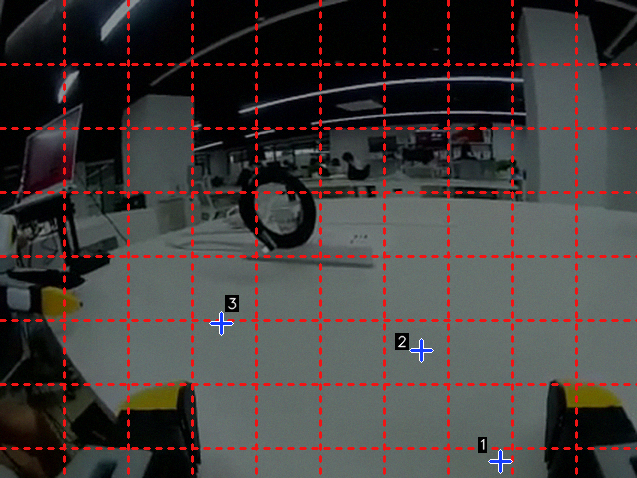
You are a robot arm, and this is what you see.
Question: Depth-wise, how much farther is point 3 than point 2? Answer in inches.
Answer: 2.7

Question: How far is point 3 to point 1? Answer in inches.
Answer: 8.9

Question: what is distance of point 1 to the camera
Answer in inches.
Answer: 3.1

